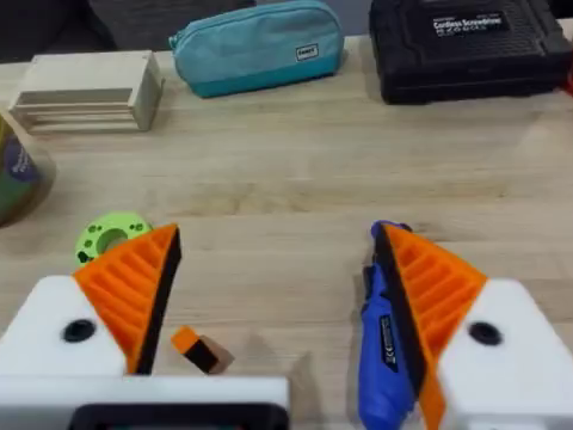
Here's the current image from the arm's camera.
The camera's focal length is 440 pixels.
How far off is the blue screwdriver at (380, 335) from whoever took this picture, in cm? 40.0
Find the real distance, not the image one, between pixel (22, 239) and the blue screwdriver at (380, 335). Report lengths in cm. 44.1
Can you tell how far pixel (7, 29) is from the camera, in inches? 41.9
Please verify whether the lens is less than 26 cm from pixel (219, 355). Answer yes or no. No.
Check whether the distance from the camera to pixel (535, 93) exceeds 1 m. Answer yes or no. No.
